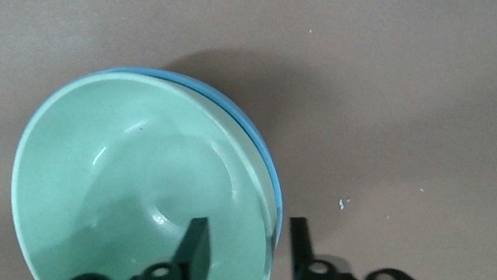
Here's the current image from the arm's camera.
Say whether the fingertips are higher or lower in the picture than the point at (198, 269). higher
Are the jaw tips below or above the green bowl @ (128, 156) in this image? below
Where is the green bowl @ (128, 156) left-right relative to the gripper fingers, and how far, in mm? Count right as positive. -66
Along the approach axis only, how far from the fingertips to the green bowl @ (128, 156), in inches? 1.7
